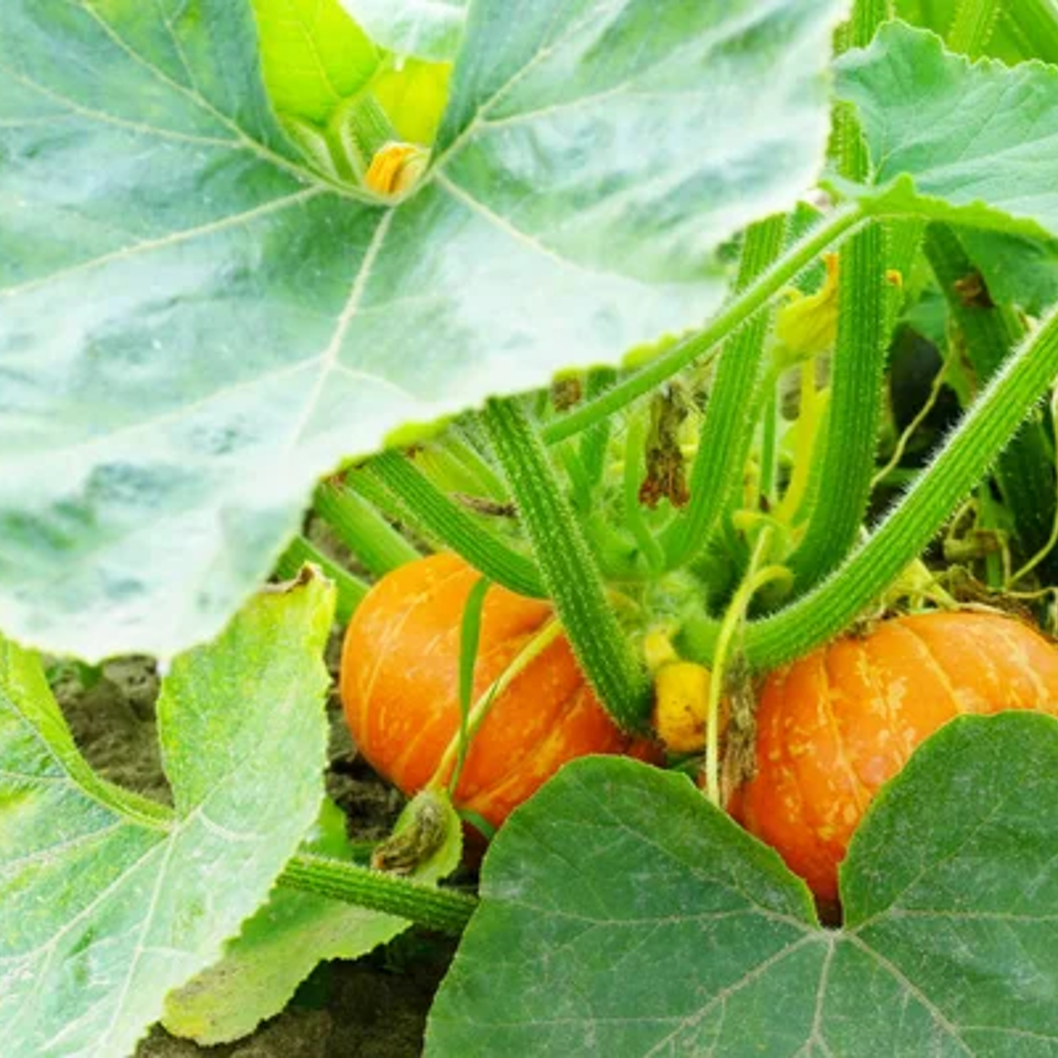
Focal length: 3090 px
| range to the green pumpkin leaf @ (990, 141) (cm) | 142.6 |
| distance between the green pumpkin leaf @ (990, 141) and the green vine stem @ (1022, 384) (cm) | 11.9 |
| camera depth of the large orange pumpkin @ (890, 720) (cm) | 154.9 |
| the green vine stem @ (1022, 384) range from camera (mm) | 1466 |
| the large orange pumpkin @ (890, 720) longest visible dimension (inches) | 7.1 |
